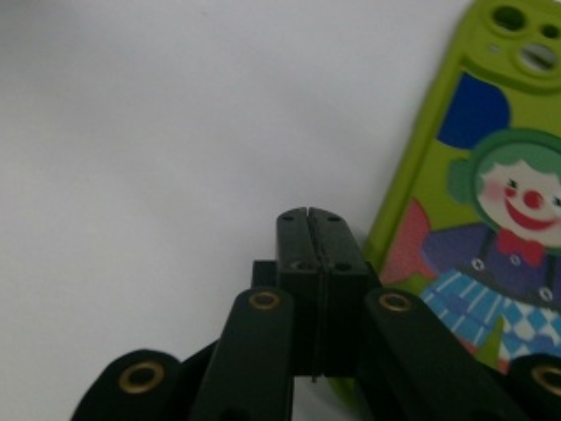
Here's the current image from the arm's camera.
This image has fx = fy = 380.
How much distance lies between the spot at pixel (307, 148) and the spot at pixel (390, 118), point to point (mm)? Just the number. 31
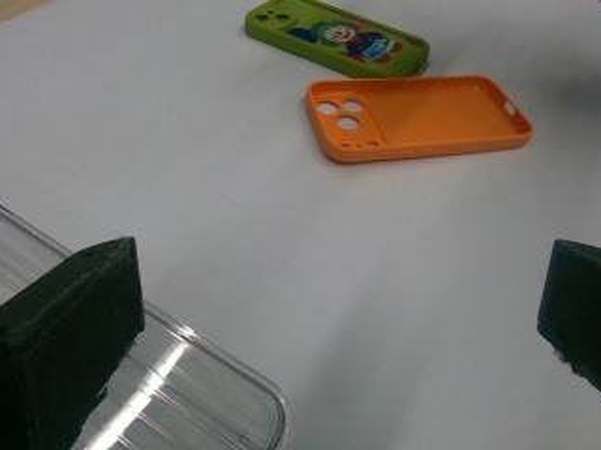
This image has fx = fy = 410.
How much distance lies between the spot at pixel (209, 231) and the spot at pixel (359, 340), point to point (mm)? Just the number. 96
